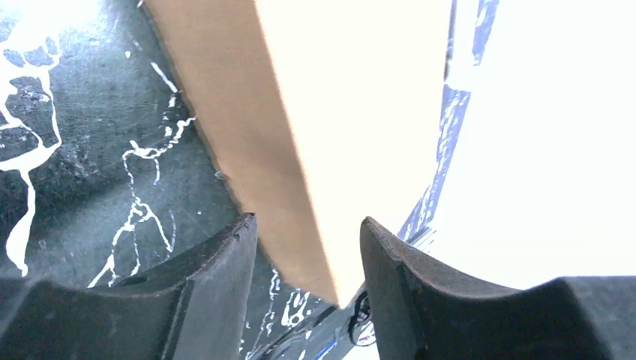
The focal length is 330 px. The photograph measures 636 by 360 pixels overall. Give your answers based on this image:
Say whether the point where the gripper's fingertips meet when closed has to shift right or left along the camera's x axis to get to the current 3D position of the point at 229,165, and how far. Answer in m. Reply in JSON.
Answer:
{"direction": "left", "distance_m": 0.045}

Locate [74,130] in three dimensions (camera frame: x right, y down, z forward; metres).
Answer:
(-0.095, -0.021, 0.128)

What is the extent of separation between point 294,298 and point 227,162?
193 mm

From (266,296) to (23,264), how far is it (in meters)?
0.18

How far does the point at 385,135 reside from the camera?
21.9 centimetres

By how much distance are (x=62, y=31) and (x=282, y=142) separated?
0.297 ft

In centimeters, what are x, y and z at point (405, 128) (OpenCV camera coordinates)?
(7.0, -4.1, 24.5)

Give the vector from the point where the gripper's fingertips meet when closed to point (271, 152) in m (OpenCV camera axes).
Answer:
(-0.017, -0.033, 0.009)

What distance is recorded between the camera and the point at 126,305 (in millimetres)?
47

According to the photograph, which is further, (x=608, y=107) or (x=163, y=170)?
(x=608, y=107)

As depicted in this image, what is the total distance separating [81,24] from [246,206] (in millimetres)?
127

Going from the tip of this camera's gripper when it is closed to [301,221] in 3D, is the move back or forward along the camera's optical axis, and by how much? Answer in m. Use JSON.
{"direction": "forward", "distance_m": 0.046}

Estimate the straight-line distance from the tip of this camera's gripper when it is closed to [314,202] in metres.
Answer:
0.03

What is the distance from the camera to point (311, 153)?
0.15 metres

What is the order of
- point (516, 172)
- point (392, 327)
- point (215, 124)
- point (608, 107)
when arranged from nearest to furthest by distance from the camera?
point (392, 327), point (215, 124), point (608, 107), point (516, 172)

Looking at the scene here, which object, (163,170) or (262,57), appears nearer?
(262,57)

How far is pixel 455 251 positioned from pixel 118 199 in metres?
0.78

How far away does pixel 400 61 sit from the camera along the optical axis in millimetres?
201

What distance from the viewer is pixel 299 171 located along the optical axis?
159 mm

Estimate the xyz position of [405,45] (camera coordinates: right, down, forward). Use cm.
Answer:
(5.8, -8.5, 20.0)

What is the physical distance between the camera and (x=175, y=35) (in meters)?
0.14

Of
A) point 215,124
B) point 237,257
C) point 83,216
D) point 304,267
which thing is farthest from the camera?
point 304,267

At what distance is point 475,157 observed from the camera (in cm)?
71.4

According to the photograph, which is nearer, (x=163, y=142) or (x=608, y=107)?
(x=163, y=142)

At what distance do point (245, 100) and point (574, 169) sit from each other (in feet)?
2.33

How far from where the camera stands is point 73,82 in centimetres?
12.3

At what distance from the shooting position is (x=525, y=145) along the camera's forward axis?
65.3cm
